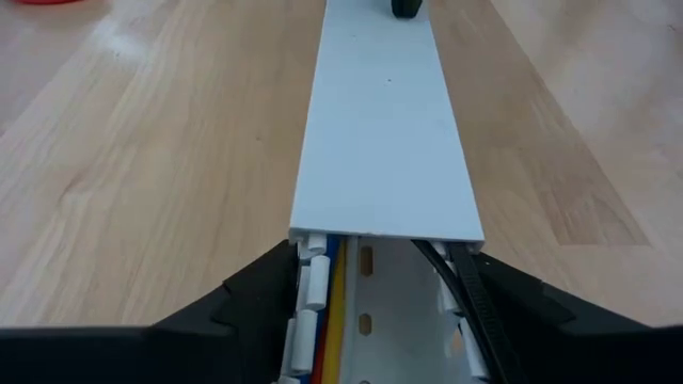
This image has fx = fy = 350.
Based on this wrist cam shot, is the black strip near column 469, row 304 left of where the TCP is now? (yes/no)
No

